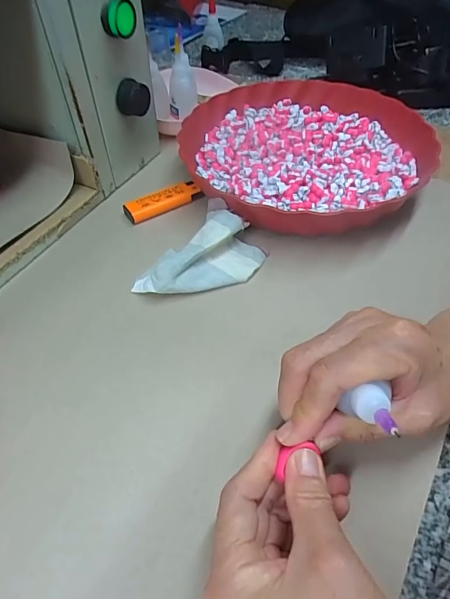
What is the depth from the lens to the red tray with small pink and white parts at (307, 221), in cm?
40.8
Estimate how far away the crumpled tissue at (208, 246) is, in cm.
33.2
